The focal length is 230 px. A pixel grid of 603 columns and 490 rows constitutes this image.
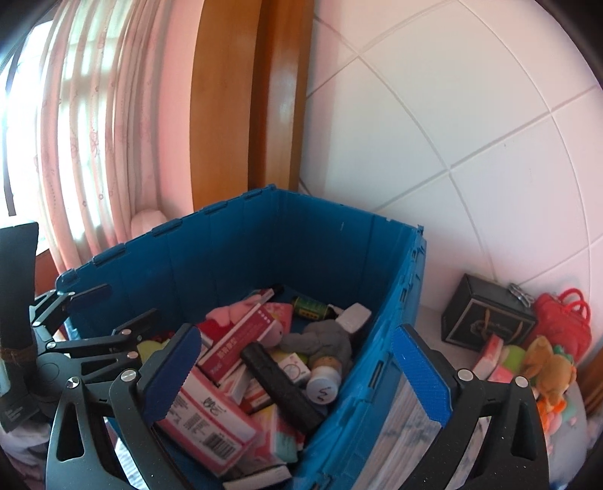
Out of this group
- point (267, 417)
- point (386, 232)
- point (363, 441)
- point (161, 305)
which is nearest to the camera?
point (363, 441)

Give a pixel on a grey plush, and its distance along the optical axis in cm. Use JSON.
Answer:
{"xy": [324, 339], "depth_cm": 39.3}

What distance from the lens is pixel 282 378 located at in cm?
26.9

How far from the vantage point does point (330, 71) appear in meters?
0.51

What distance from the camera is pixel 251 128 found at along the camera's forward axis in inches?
23.03

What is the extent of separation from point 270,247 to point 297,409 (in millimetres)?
451

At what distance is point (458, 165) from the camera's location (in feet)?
1.52

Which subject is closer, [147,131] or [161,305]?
[161,305]

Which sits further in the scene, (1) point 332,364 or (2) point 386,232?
(2) point 386,232

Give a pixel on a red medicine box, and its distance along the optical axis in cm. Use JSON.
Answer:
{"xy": [237, 339], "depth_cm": 31.4}

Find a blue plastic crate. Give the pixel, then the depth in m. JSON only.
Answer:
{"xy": [234, 241], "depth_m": 0.510}

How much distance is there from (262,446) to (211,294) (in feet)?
1.17

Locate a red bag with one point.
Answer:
(562, 320)

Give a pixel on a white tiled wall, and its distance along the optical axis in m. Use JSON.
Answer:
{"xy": [452, 151], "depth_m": 0.454}

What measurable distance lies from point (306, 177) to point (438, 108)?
46.0 cm

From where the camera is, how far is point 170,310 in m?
0.39

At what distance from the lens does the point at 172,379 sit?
0.07 m

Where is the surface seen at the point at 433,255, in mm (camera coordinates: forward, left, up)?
(598, -395, 4)

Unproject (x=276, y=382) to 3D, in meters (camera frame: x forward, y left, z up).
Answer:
(0.264, 0.029, -0.160)

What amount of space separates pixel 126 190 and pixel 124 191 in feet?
0.07

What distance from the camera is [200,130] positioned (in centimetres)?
65.2

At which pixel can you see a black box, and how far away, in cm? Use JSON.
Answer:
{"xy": [486, 324], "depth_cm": 44.4}

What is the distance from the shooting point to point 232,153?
0.63 m
